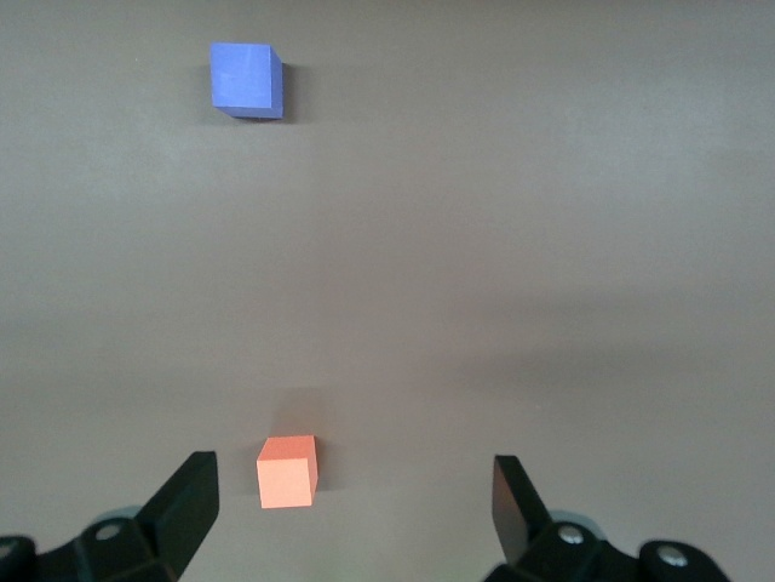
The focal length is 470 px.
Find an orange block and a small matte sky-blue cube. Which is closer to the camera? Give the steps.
Orange block: at (286, 466), depth ~ 55.1 cm
Small matte sky-blue cube: at (246, 72), depth ~ 46.3 cm
Compare the depths: 46.3 < 55.1
Answer: small matte sky-blue cube
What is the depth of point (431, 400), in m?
0.603
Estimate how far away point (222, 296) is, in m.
0.566
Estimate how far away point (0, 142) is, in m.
0.522
